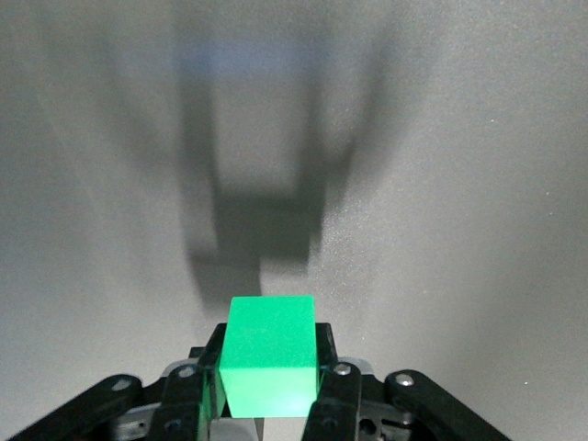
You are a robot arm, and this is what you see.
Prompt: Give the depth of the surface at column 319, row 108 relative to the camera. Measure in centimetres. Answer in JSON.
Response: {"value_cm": 13.8}

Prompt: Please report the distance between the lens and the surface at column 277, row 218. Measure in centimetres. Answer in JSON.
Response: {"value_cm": 16.8}

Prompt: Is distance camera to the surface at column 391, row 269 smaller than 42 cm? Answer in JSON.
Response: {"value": true}

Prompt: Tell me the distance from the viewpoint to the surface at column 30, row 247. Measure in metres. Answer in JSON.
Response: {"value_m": 0.185}

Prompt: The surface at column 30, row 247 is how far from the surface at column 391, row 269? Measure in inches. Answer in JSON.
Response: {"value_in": 7.4}

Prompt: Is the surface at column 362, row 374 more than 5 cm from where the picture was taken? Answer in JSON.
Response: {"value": true}

